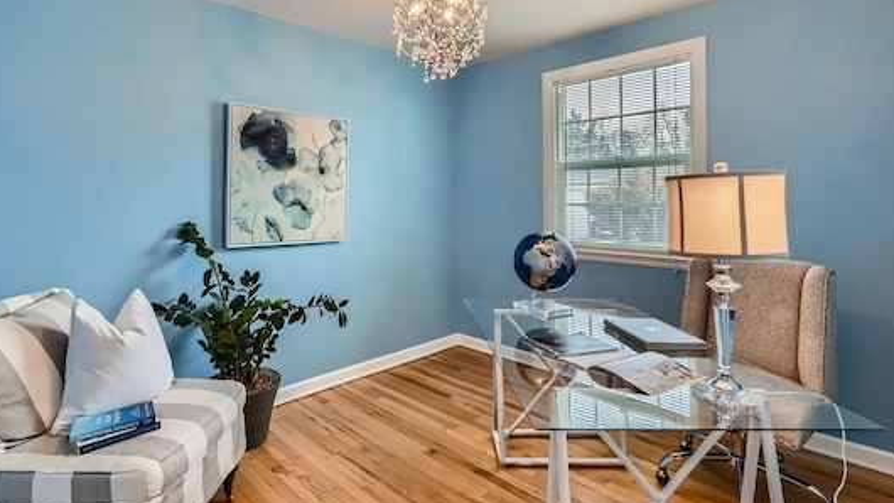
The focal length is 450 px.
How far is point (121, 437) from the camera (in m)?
1.486
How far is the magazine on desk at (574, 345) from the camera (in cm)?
183.6
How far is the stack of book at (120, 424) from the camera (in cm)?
152.9
